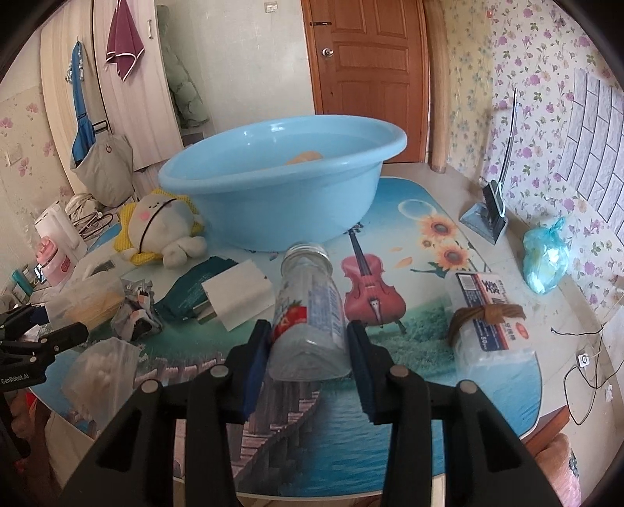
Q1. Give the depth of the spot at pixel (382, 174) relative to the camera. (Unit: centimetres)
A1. The spot at pixel (382, 174) sits about 157.5 cm away.

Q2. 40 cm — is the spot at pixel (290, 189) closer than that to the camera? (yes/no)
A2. yes

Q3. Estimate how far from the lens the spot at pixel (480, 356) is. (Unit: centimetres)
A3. It's 9.6 cm away.

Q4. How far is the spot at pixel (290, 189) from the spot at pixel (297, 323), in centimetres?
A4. The distance is about 9.0 cm.

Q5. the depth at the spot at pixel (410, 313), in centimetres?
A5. The camera is 15.9 cm from the spot at pixel (410, 313).

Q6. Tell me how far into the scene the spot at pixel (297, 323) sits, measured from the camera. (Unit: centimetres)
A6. Close to 9.9 cm.

